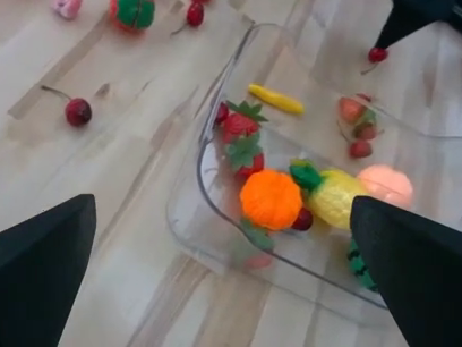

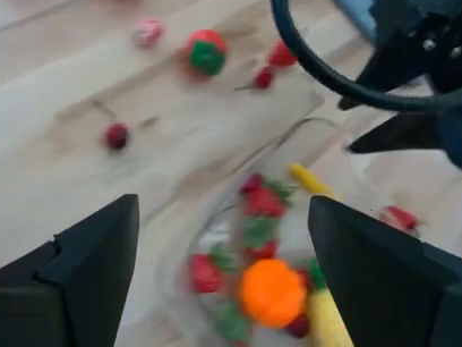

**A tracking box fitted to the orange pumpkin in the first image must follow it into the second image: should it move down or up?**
Down

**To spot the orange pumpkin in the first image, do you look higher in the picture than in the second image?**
Yes

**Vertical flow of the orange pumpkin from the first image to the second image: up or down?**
Down

